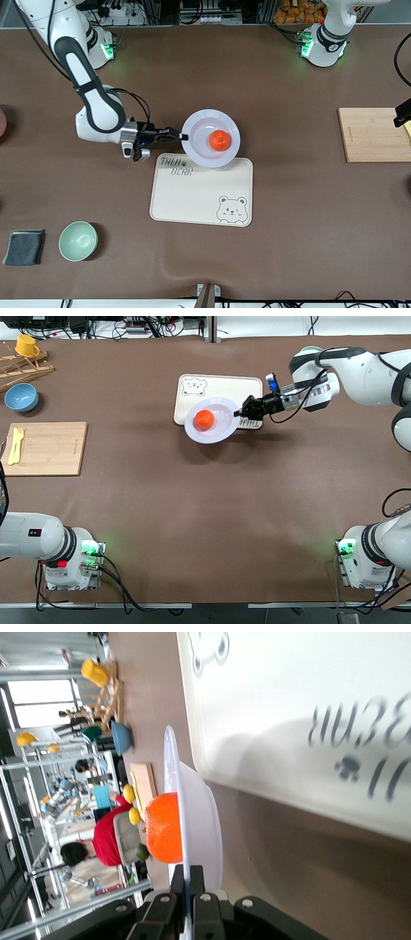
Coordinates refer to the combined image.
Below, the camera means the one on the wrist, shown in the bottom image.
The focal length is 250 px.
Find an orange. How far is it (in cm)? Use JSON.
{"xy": [164, 829], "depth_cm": 20.2}
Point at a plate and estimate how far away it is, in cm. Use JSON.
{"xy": [200, 825], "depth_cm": 17.5}
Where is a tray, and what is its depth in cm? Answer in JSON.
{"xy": [308, 716], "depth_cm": 20.9}
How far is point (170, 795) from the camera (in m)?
0.21
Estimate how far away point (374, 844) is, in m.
0.18
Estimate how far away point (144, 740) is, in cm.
78.8
